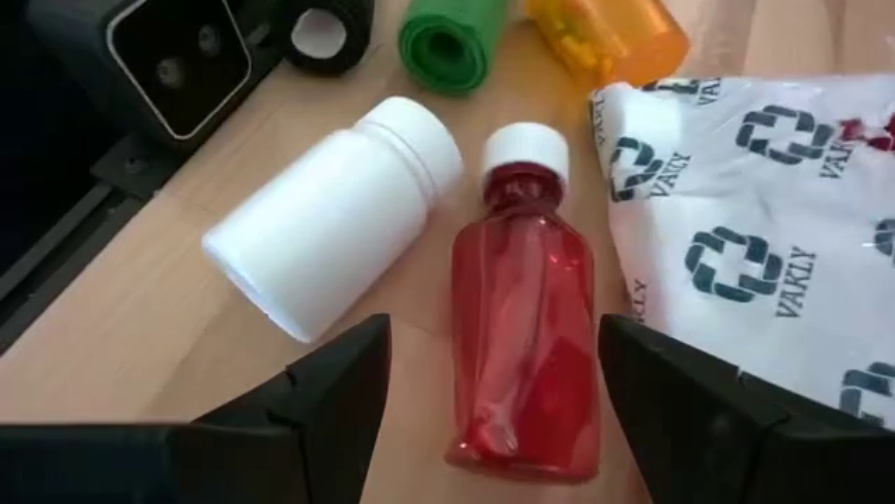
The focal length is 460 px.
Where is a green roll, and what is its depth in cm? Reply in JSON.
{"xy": [450, 41], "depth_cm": 16.6}
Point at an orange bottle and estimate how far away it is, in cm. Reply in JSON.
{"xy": [609, 32], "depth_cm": 17.1}
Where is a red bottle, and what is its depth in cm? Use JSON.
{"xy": [525, 322], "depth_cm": 11.1}
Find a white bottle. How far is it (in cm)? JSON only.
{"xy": [329, 210], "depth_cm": 11.8}
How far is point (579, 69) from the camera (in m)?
0.184
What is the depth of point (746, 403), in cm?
6.4
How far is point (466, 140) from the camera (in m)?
0.171
